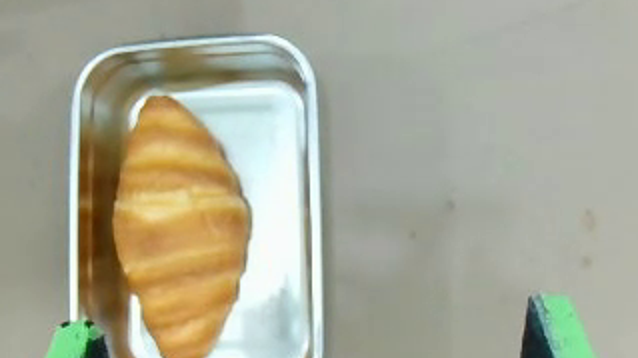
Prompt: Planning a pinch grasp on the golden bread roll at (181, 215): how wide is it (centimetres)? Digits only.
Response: 6.9

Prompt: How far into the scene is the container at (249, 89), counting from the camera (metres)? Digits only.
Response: 0.405

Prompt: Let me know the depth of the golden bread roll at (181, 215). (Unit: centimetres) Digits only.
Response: 35.6

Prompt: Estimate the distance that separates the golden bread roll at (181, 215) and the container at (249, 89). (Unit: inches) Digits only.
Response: 3.4

